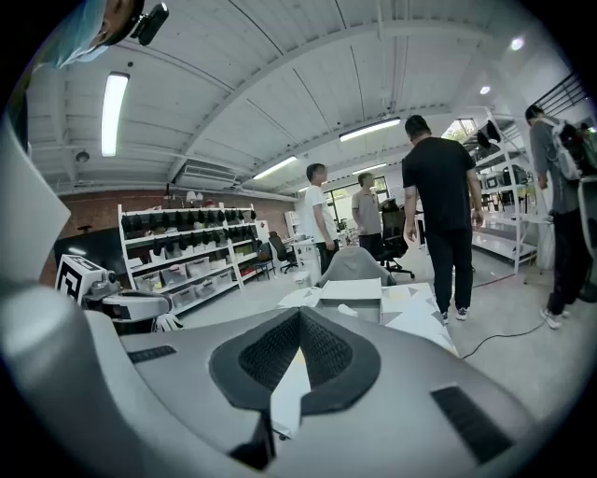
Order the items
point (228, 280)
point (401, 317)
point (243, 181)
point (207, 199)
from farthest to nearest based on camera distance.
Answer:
1. point (243, 181)
2. point (207, 199)
3. point (228, 280)
4. point (401, 317)

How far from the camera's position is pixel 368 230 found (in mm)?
1794

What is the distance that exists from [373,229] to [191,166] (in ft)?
11.239

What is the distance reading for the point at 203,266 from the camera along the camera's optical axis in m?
2.367

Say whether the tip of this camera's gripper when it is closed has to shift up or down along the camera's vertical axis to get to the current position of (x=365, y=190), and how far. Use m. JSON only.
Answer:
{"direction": "up", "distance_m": 0.704}

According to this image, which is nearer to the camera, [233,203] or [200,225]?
[200,225]

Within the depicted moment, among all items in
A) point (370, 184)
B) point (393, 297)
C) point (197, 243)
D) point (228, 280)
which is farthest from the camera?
point (228, 280)

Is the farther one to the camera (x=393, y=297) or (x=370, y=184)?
(x=370, y=184)

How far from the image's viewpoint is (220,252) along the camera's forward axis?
3222mm

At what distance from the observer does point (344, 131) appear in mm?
2514

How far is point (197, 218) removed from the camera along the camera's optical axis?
2458 mm

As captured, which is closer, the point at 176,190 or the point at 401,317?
the point at 401,317

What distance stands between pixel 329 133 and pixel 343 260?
2943 millimetres

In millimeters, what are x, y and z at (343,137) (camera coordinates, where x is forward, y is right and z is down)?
(2303, 820, -1922)

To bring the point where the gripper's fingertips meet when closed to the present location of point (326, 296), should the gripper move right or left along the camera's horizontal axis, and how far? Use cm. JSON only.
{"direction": "right", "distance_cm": 11.1}

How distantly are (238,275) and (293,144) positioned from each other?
3271 millimetres

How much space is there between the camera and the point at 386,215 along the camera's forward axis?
80.57 inches

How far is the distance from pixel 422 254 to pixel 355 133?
2749mm

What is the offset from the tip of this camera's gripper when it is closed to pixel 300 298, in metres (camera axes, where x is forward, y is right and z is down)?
(0.615, 0.007, 0.268)

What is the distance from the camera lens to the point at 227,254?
3.325 metres

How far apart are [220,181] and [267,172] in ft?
3.831

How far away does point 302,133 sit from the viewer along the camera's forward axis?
2.549 meters

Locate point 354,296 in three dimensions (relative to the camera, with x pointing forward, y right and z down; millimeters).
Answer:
(499, 203, 222)

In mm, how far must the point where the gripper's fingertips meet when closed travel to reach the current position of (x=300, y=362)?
371

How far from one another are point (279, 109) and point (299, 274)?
2.561m

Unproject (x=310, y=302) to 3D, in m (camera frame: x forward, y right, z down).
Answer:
(0.657, 0.046, 0.317)

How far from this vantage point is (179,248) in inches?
80.02
